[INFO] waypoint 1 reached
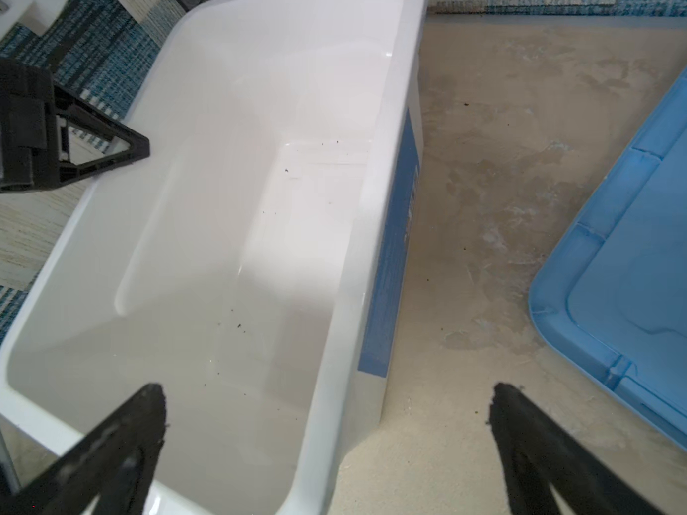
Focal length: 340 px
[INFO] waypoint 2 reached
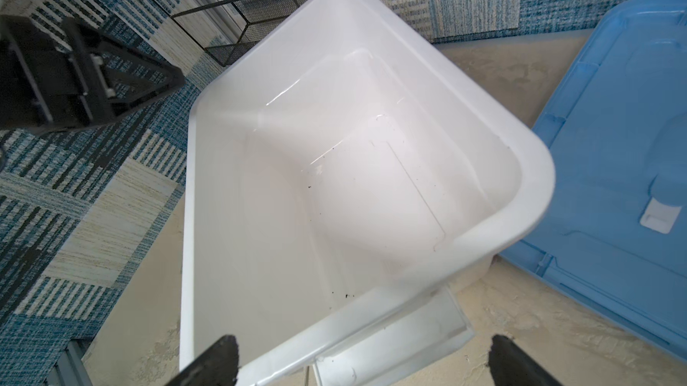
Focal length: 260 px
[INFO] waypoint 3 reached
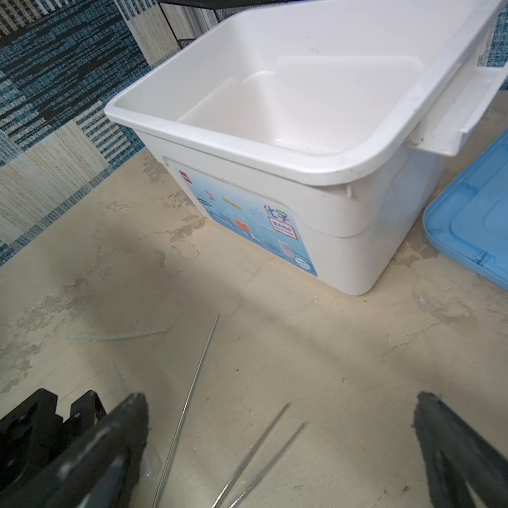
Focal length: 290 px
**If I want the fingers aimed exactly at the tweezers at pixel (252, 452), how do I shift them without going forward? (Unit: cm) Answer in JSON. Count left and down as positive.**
{"left_cm": 2.2, "down_cm": 15.5}

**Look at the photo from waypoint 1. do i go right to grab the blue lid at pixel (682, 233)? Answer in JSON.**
{"answer": true}

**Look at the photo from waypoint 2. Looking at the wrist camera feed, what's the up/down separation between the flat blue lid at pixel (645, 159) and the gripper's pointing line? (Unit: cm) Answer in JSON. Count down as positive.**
{"down_cm": -1.6}

